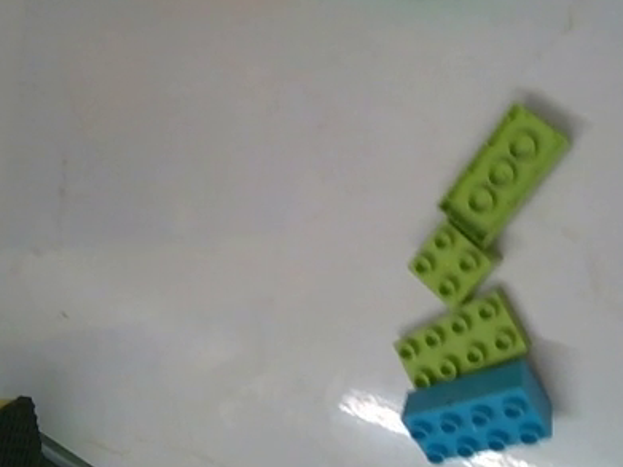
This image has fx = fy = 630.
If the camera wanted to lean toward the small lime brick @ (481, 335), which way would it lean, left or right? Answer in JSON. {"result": "right"}
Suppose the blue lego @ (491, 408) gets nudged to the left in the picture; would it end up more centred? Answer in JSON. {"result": "yes"}
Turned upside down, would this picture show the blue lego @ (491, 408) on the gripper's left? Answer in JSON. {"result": "yes"}
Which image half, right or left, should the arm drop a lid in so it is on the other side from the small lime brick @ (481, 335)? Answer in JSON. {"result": "left"}
